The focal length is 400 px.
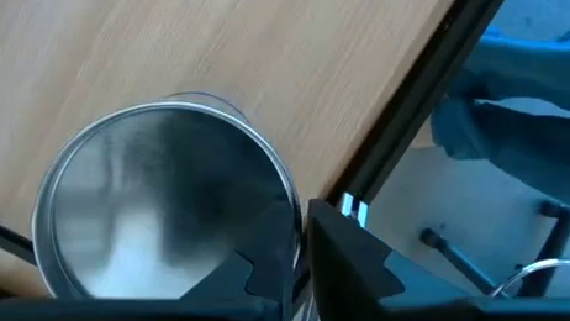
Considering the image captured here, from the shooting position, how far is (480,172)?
112.7 centimetres

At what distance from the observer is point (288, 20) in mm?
191

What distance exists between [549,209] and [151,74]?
130.2 cm

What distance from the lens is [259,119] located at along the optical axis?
19.7 centimetres

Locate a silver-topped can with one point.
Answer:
(162, 199)

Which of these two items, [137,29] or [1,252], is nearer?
[137,29]

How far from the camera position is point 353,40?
199mm

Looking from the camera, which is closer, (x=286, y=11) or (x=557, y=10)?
(x=286, y=11)

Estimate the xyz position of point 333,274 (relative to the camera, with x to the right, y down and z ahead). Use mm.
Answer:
(9, 22, 78)

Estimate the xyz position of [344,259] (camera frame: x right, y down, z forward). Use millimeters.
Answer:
(10, 17, 72)

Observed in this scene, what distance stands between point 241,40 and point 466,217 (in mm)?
1114

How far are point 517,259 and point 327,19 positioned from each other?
124.9cm

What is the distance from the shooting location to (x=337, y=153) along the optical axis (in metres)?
0.208

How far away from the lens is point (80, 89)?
179 mm

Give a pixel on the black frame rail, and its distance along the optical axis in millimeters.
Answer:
(439,58), 247 millimeters

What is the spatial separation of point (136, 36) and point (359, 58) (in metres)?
0.109

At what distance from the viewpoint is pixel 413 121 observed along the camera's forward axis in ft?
0.814

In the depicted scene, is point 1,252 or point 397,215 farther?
point 397,215

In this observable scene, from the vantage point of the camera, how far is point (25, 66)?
173 millimetres
